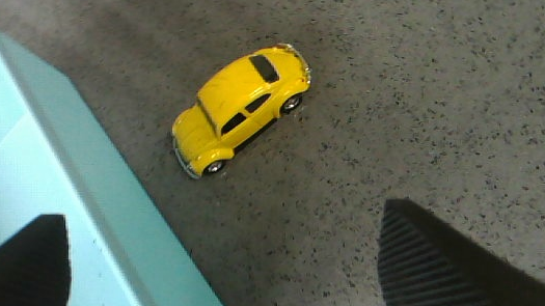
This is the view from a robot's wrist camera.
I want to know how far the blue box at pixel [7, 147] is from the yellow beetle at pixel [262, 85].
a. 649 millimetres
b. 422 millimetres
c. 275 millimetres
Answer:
c. 275 millimetres
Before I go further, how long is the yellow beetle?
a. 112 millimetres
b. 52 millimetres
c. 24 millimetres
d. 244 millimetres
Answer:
a. 112 millimetres
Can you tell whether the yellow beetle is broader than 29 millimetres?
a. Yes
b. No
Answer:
a. Yes
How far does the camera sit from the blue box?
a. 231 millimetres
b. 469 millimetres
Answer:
b. 469 millimetres
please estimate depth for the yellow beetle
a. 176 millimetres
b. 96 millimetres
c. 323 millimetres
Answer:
c. 323 millimetres
